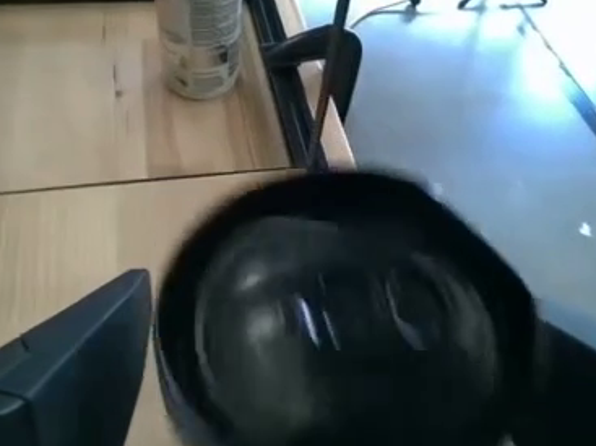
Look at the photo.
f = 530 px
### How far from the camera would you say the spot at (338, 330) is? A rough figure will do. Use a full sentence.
The depth of the spot at (338, 330) is 10 centimetres.

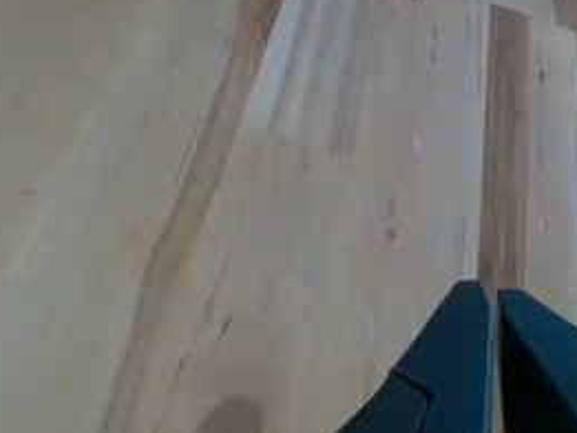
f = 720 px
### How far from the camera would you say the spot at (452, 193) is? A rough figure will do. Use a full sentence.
The depth of the spot at (452, 193) is 25 centimetres.

